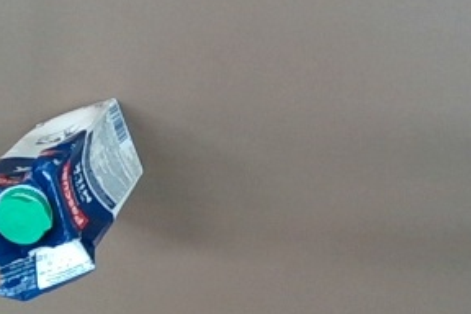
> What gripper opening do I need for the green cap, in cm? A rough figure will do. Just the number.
3
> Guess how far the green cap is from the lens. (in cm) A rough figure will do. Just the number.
36
